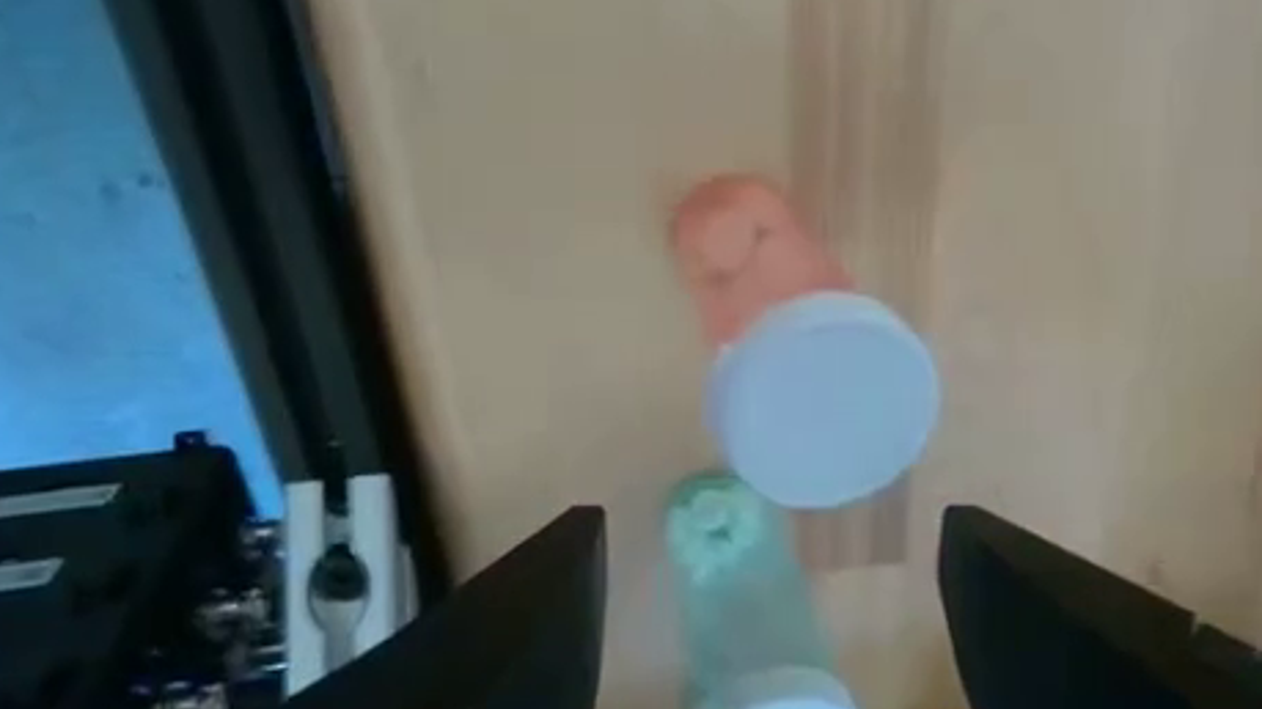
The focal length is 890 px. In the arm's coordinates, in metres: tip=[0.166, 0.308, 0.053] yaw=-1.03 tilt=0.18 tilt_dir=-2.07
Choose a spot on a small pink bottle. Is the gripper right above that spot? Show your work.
Small pink bottle: at (826, 375)
Where the gripper would land: (728, 326)
Error right in the image ≈ 0.003 m
Error up in the image ≈ 0.023 m (measured in the arm's xy plane; from this camera angle, the point appears below the landing spot)
Image right, in the arm's axes = (cos(yaw), sin(yaw)) = (cos(-1.03), sin(-1.03)) = (0.515, -0.857)
Image up, in the arm's axes = (-sin(yaw), cos(yaw)) = (0.857, 0.515)
Move = error right · image right + error up · image up = 0.003 · (0.515, -0.857) + 0.023 · (0.857, 0.515) = (0.021, 0.009) m
New position = tip + move = (0.166, 0.308) + (0.021, 0.009) = (0.187, 0.317) m
Distance to move = √(0.021² + 0.009²) = 0.023 m
Lined up (within 0.02 m)? 0.023 ≥ 0.02, so no
